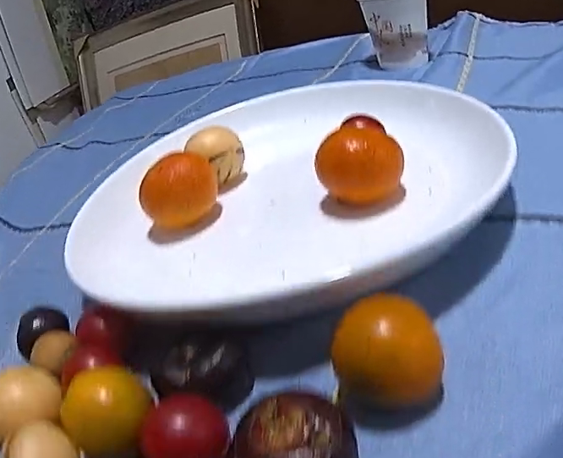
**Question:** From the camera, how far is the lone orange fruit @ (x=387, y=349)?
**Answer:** approx. 16.1 centimeters

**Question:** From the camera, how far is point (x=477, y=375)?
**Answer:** approx. 17.4 centimeters

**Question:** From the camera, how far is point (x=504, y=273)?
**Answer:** approx. 21.7 centimeters

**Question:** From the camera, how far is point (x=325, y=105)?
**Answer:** approx. 38.7 centimeters

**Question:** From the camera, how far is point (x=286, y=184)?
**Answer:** approx. 32.7 centimeters

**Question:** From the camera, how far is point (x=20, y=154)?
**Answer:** approx. 151.8 centimeters

